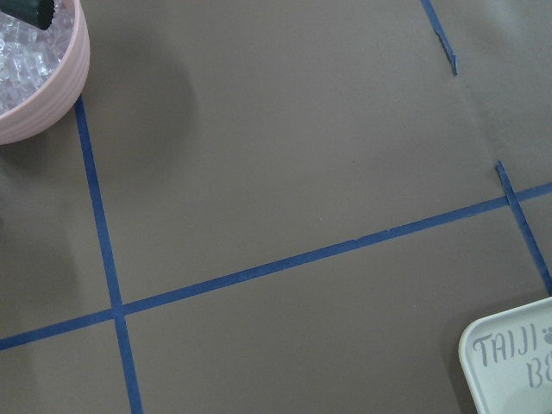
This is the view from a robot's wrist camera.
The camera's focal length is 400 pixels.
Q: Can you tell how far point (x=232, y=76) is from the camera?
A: The distance from the camera to point (x=232, y=76) is 42.9 cm.
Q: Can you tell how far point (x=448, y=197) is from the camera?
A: The distance from the camera to point (x=448, y=197) is 40.4 cm.
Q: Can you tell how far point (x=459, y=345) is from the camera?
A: The distance from the camera to point (x=459, y=345) is 36.2 cm.
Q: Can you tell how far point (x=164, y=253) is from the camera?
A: The distance from the camera to point (x=164, y=253) is 38.5 cm.
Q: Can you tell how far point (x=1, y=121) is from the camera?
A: The distance from the camera to point (x=1, y=121) is 31.0 cm.
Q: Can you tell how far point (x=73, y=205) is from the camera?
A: The distance from the camera to point (x=73, y=205) is 39.3 cm.
